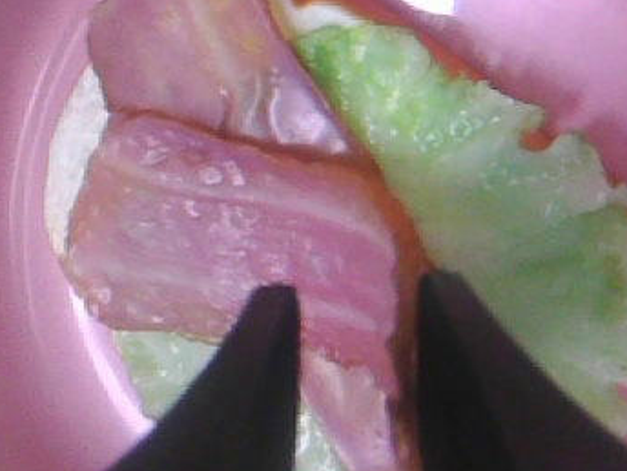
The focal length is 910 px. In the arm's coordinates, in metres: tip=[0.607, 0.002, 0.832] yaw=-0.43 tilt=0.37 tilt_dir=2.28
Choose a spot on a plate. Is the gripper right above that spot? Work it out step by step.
Plate: at (609, 4)
Where the gripper would land: (444, 203)
Error right in the picture ≈ 0.028 m
Error up in the picture ≈ 0.038 m
Picture right, in the arm's axes = (cos(yaw), sin(yaw)) = (cos(-0.43), sin(-0.43)) = (0.909, -0.417)
Picture up, in the arm's axes = (-sin(yaw), cos(yaw)) = (0.417, 0.909)
Move = error right * picture right + error up * picture up = 0.028 * (0.909, -0.417) + 0.038 * (0.417, 0.909) = (0.041, 0.023) m
Target = tip + move = (0.607, 0.002) + (0.041, 0.023) = (0.648, 0.025) m
Distance to move = sqrt(0.041^2 + 0.023^2) = 0.047 m
Lined up (within 0.02 m)? 0.047 >= 0.02, so no
